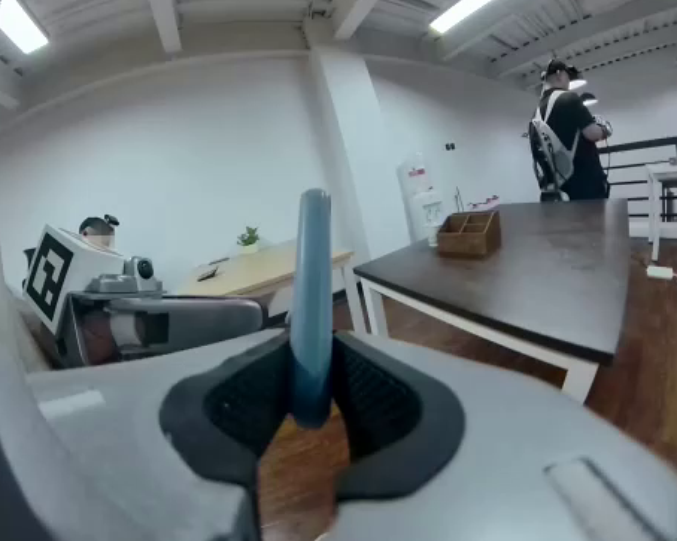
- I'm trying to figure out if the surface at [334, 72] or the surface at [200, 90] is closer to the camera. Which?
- the surface at [200, 90]
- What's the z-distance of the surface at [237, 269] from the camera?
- about 1.35 meters
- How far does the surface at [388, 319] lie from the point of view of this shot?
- about 1.88 meters
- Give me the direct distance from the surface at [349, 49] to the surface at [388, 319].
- about 2.63 meters
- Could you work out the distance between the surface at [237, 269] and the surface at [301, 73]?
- about 2.02 meters
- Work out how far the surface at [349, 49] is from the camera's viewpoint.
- about 1.63 meters
